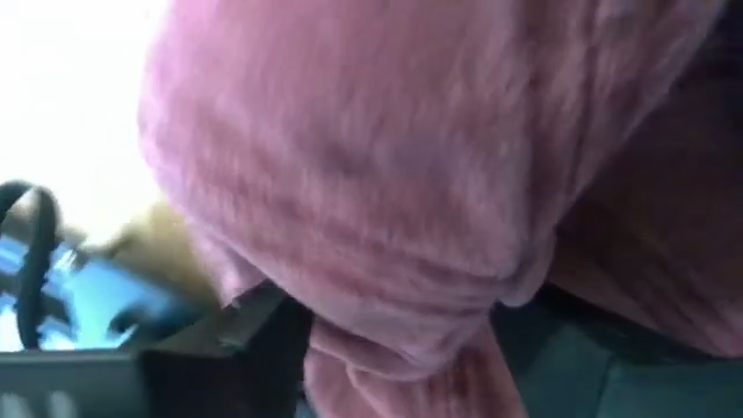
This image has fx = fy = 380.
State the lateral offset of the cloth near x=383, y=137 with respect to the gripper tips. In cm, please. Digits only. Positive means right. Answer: -0.8
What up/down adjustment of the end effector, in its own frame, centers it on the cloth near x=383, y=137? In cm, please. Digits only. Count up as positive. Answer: +4.4
